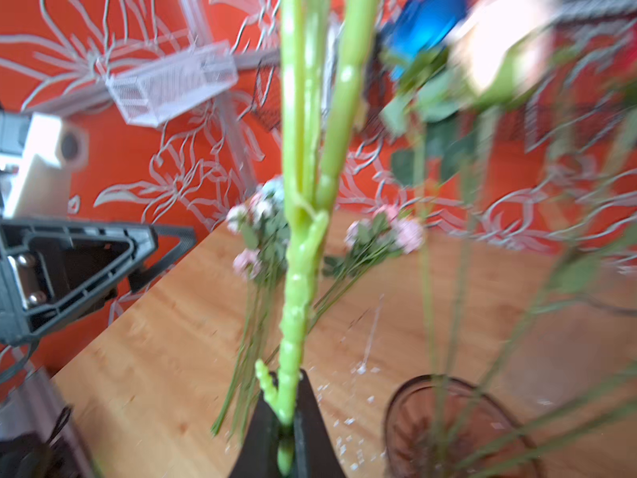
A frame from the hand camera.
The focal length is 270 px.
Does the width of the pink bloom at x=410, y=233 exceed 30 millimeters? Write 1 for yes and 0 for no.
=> 1
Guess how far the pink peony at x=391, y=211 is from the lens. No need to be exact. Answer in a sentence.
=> The camera is 607 millimeters from the pink peony at x=391, y=211.
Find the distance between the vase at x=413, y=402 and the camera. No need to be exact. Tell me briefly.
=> Roughly 224 millimeters from the viewpoint.
